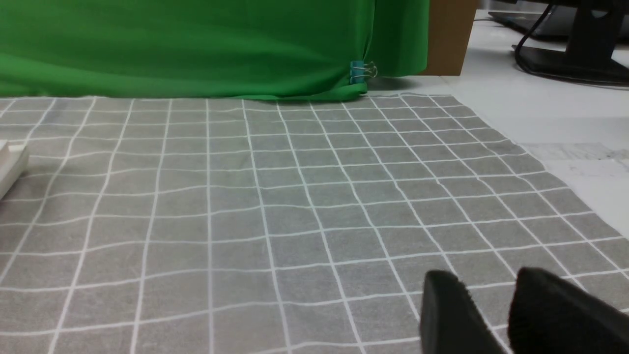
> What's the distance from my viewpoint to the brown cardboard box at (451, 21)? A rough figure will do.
I'd estimate 69 cm.
